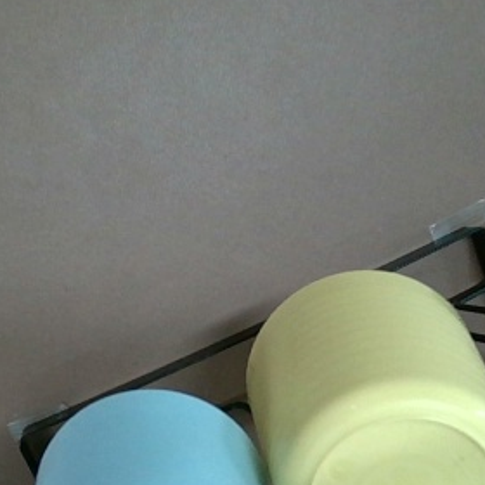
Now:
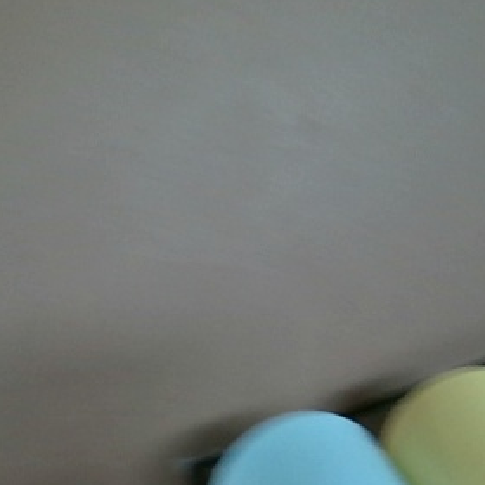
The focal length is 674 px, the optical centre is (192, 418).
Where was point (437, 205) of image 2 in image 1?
[295, 82]
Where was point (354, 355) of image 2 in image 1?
[211, 277]
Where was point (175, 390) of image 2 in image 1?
out of view
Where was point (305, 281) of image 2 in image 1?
[141, 188]
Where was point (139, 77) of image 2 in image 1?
out of view
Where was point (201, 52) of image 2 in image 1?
out of view
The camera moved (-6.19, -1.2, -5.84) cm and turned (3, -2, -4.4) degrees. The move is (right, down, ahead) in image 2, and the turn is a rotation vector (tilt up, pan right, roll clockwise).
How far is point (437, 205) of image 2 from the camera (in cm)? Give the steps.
Same point in image 1: (295, 82)
Lens distortion: small
Without the rotation = (295, 82) rotated by (-3, 2, 4.4) degrees = (340, 132)
Shift in x = 340 - 437 = -97 px
Pixels from centre = 340 - 192 = 148 px
Depth = (focal length * move right - pixels from centre * move ahead) / shift = (674 * (-6.19) - 148 * (-5.84)) / (-97) = (-4172.06 - (-864.32)) / (-97) = -3307.74 / (-97) = 34.1 cm
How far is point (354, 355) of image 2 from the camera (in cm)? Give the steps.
Same point in image 1: (211, 277)
Lens distortion: small
Without the rotation = (211, 277) rotated by (-3, 2, 4.4) degrees = (244, 316)
Shift in x = 244 - 354 = -110 px
Pixels from centre = 244 - 192 = 52 px
Depth = (focal length * move right - pixels from centre * move ahead) / shift = (674 * (-6.19) - 52 * (-5.84)) / (-110) = (-4172.06 - (-303.68)) / (-110) = -3868.38 / (-110) = 35.2 cm
